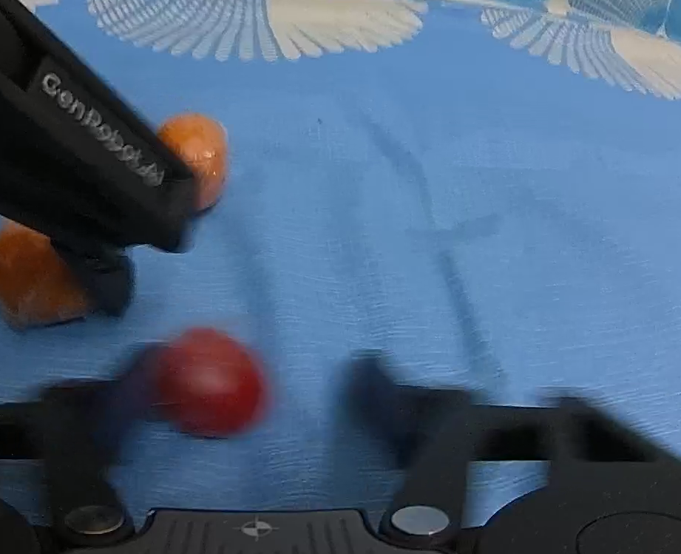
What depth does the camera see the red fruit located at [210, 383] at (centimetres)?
13.7 cm or so.
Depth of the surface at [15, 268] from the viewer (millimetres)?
Looks like 146 mm.
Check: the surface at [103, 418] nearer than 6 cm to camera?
nope
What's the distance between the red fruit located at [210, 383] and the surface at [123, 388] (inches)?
The distance is about 1.7 in.
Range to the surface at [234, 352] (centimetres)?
14.5 cm from the camera.
